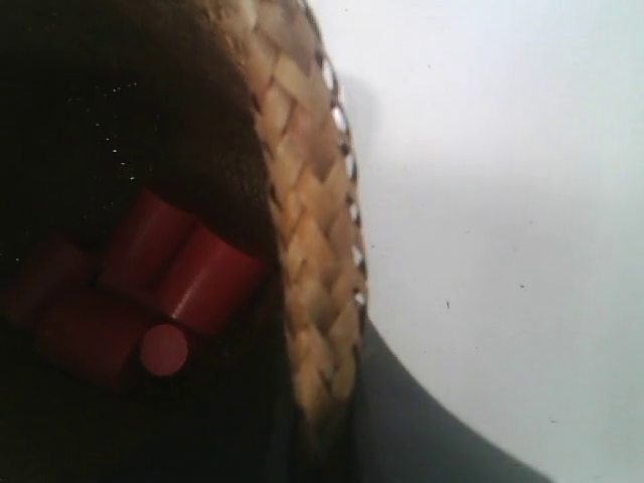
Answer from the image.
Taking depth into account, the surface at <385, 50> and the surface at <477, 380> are 264 millimetres apart.
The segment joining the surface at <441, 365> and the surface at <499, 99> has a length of 213 millimetres.
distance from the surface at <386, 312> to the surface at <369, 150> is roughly 125 millimetres
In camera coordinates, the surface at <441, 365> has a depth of 368 millimetres.
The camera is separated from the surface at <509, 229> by 385 millimetres.
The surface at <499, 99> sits 399 millimetres from the camera.
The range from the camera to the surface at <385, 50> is 398 millimetres.
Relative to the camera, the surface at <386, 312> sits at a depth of 371 millimetres.
